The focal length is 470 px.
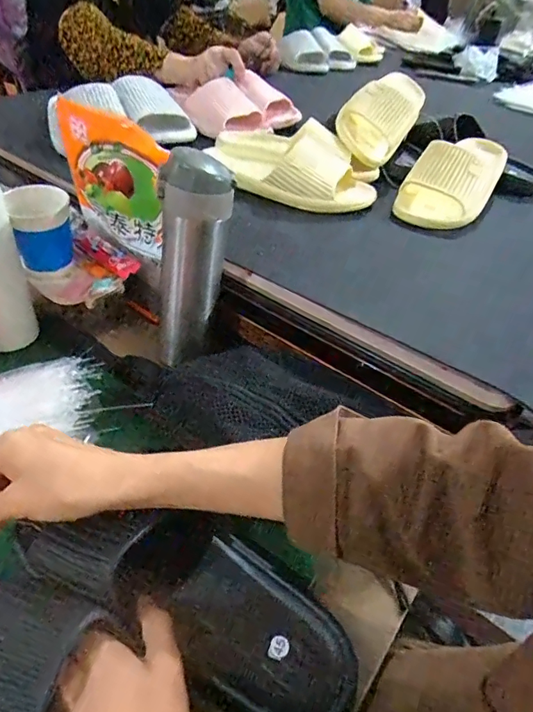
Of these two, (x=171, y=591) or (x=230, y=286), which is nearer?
(x=171, y=591)

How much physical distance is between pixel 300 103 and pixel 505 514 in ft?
4.133

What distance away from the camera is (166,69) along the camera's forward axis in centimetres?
87.9

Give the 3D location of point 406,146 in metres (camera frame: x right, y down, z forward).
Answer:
(0.215, -0.321, 0.725)

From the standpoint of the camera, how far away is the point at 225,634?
0.329 meters

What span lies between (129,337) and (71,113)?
25.8 cm

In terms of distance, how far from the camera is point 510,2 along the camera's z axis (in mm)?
1416

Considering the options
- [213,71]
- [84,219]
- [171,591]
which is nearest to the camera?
[171,591]

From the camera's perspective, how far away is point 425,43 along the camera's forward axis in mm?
1473

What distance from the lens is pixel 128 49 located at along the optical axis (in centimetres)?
88.2

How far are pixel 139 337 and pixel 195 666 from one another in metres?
0.397

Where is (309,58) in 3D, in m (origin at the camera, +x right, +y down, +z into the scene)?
(0.105, -0.724, 1.149)

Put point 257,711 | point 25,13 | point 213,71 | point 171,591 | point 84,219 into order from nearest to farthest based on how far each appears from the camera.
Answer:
point 257,711
point 171,591
point 84,219
point 213,71
point 25,13

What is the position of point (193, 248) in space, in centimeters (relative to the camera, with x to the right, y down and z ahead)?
(-7.1, -10.5, 46.4)

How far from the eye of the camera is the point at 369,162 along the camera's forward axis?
27.78 inches

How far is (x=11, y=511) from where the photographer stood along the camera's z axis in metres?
0.308

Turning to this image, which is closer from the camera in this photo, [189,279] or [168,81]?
[189,279]

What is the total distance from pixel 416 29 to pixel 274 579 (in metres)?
1.652

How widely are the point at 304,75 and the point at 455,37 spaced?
2.357 feet

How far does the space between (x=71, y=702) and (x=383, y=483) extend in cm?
21.8

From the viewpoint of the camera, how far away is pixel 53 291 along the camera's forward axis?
0.530 metres

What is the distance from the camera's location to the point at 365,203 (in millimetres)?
629

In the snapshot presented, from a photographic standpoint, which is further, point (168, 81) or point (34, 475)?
point (168, 81)
